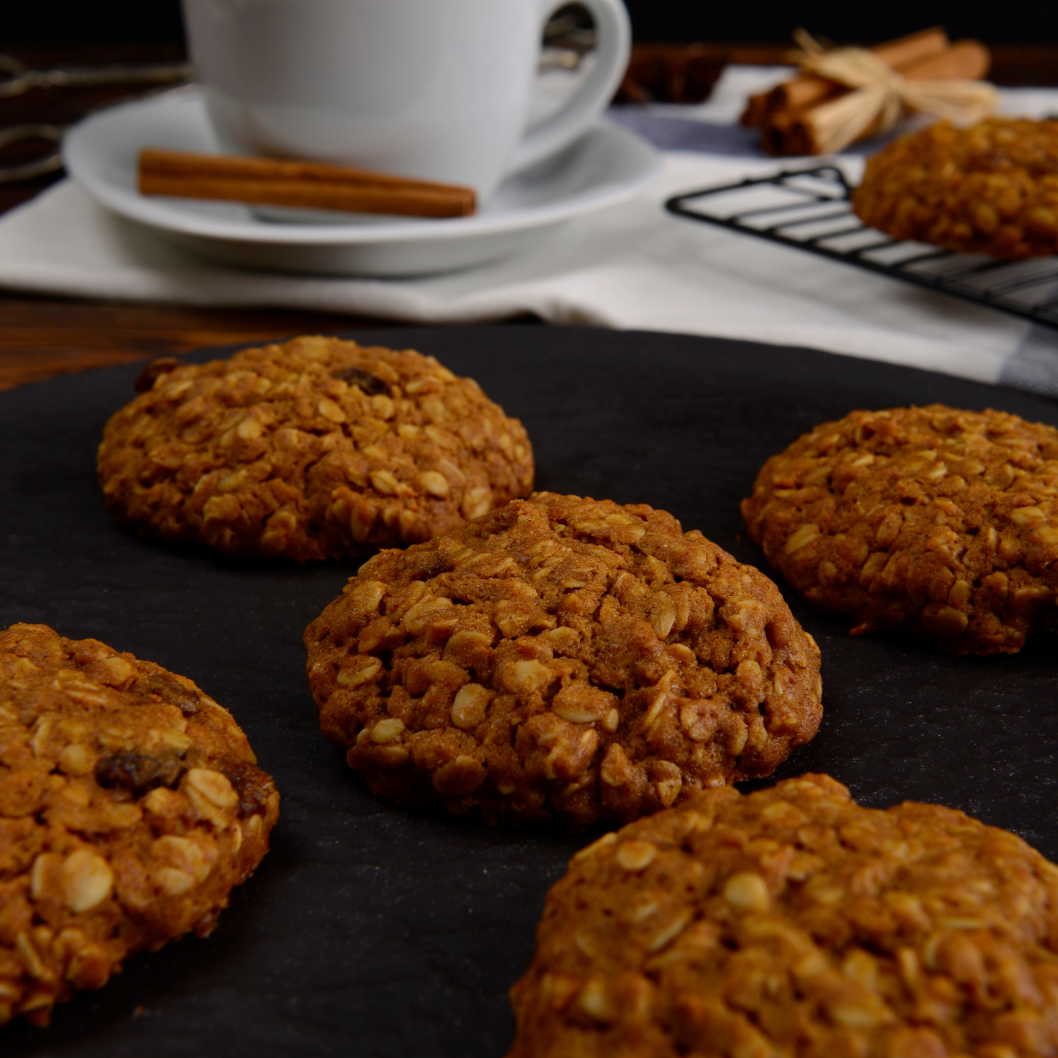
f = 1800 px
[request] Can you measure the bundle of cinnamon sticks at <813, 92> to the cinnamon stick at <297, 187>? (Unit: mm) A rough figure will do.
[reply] 198 millimeters
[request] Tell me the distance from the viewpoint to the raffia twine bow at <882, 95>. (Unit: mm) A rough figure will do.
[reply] 536 millimeters
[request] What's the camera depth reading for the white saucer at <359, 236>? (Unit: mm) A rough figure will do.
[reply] 400 millimeters
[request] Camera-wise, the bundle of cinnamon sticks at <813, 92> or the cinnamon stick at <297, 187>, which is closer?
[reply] the cinnamon stick
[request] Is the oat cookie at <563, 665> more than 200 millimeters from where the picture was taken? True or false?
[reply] true
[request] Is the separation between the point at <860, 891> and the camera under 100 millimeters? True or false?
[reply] false
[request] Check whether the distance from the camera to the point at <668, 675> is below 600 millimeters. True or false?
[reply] true
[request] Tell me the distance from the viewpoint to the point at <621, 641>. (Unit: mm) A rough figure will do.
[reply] 285 millimeters
